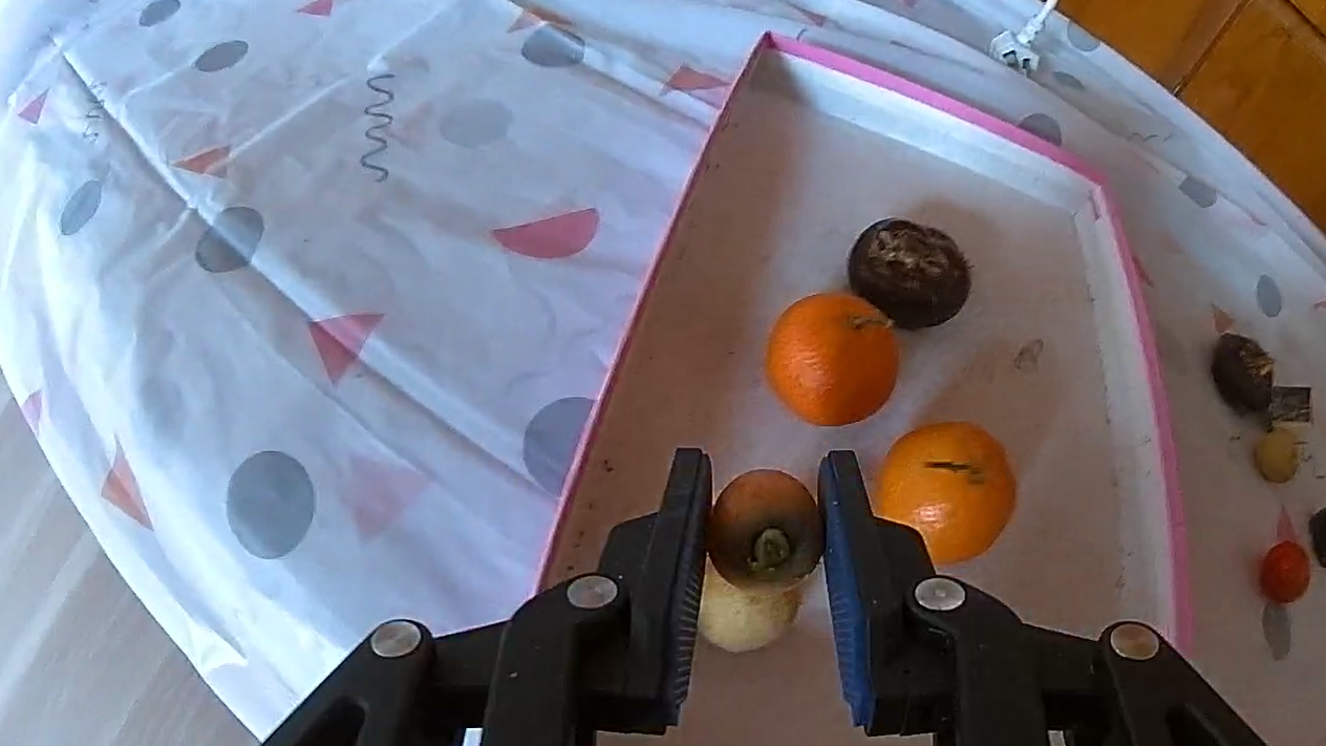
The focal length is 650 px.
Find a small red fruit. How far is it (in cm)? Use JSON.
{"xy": [1283, 571], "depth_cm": 20.5}
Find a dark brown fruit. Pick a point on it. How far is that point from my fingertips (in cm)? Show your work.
Where the fingertips would meet: at (759, 466), depth ≈ 13.1 cm
Dark brown fruit: at (909, 273), depth ≈ 22.0 cm
Ahead = object depth - fingertip depth = 22.0 - 13.1 = 8.9 cm
Right of the fingertips ≈ 5.2 cm
Down from the fingertips ≈ -4.3 cm
Straight-line distance = √(ahead² + right² + down²) = √(8.9² + 5.2² + (-4.3)²) = 11.2 cm
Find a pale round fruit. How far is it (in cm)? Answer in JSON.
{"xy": [749, 613], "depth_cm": 13.9}
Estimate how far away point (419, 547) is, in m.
0.145
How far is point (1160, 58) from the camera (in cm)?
44.0
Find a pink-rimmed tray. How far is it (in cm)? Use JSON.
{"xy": [1046, 373], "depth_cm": 24.1}
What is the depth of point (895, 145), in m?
0.301
